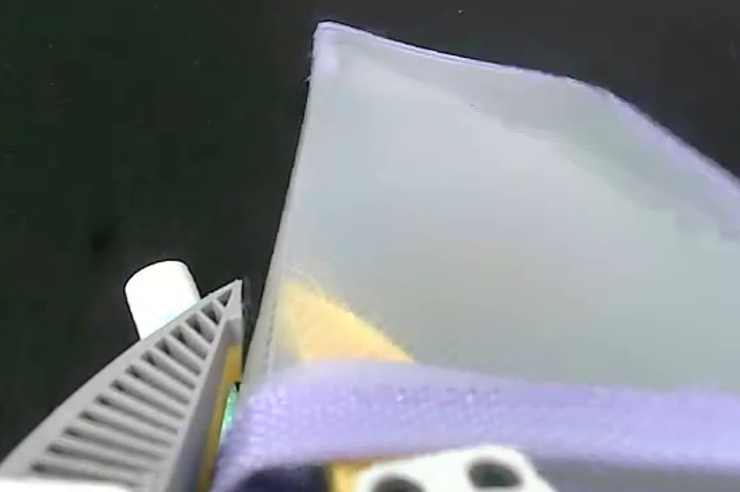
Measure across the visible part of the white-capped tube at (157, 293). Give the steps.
Physical span ≈ 2.1 cm
Edge pixels: (130, 311), (190, 273)
Span in the image = √((190 − 130)² + (311 − 273)²) = 71 px
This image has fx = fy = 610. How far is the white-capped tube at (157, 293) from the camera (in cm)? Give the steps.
Depth = focal length × physical span ÷ span in the image = 610 × 2.1 ÷ 71 = 18.0 cm
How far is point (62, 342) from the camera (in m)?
0.194
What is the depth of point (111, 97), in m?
0.257
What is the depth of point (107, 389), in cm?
9.1
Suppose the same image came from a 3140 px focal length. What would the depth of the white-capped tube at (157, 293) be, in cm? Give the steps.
Depth = focal length × physical span ÷ span in the image = 3140 × 2.1 ÷ 71 = 92.9 cm
